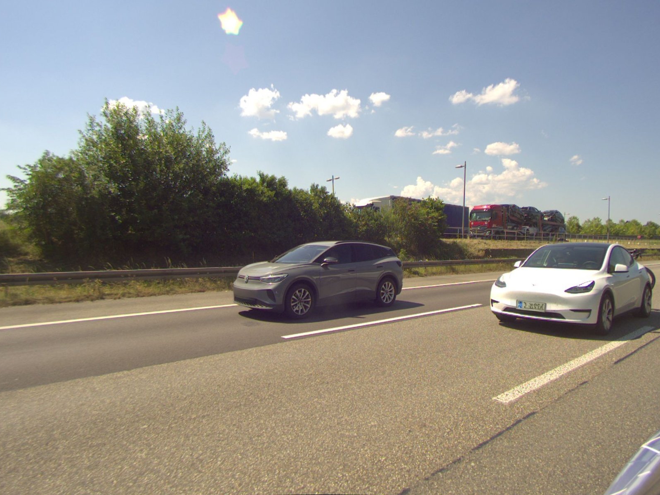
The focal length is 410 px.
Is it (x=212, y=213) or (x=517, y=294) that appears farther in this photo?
(x=212, y=213)

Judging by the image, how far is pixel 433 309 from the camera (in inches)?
382

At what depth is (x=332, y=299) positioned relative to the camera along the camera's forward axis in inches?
357

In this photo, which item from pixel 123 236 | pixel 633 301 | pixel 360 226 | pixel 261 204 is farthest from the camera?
pixel 360 226

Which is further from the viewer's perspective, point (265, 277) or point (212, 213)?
point (212, 213)

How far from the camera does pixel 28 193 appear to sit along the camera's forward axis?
12.8 m

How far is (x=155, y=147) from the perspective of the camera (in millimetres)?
16528

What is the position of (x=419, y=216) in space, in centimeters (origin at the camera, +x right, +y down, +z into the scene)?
(609, -204, 2780)

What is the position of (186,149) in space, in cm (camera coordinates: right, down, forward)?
(-601, -392, 1702)

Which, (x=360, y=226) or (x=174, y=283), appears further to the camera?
(x=360, y=226)

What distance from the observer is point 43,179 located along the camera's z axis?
14141 mm

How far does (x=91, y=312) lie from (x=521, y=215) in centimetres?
4365

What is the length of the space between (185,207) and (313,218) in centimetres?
737

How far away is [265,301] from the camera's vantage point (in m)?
9.18

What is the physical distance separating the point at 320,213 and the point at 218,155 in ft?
20.8

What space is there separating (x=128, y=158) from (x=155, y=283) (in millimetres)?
5917

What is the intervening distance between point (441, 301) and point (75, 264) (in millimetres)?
12290

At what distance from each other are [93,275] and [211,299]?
137 inches

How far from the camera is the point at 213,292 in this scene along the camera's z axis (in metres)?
12.9

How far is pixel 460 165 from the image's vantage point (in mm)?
34625

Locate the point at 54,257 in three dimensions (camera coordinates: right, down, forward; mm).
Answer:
(-9563, 325, 14113)

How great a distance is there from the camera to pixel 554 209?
50.8m

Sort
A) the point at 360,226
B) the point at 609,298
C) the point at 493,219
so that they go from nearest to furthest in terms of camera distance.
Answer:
the point at 609,298
the point at 360,226
the point at 493,219
